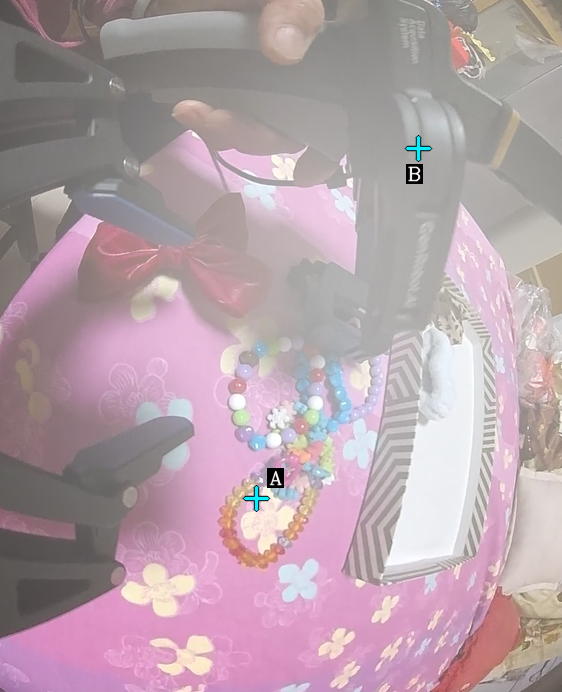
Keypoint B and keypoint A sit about 0.181 m from each other.
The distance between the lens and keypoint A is 0.158 m.
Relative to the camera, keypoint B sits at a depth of 0.060 m.
